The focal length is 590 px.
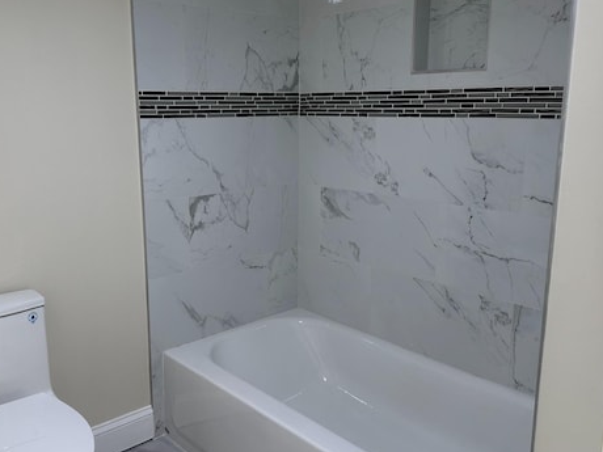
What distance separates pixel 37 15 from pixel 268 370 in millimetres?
1903

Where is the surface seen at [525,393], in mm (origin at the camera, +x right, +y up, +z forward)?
(890, -669, 2403)

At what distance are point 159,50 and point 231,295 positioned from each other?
1233mm

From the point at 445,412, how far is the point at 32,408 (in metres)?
1.66

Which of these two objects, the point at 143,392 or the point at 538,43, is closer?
the point at 538,43

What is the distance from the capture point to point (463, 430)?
251cm

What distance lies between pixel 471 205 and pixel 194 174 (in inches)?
48.1

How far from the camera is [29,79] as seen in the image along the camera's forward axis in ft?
7.06

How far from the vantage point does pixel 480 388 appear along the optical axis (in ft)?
8.13

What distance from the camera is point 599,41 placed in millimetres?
1052

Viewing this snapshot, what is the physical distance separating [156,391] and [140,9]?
1.72 m

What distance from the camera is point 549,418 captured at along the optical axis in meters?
1.23

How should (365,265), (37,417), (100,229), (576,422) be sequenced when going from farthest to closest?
(365,265) → (100,229) → (37,417) → (576,422)

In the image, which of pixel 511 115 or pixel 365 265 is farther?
pixel 365 265

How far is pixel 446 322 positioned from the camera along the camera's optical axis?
2617 millimetres

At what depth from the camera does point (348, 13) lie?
2751 mm

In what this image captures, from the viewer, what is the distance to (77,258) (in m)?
2.40

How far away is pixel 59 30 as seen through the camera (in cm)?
220

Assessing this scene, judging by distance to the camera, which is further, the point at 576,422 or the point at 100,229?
the point at 100,229

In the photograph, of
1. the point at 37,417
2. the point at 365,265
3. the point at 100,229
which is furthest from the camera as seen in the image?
the point at 365,265

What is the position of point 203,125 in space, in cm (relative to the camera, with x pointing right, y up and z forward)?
(-45, 46, 268)

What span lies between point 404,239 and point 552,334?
1525mm

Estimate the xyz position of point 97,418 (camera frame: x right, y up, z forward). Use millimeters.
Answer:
(-904, -854, 2588)
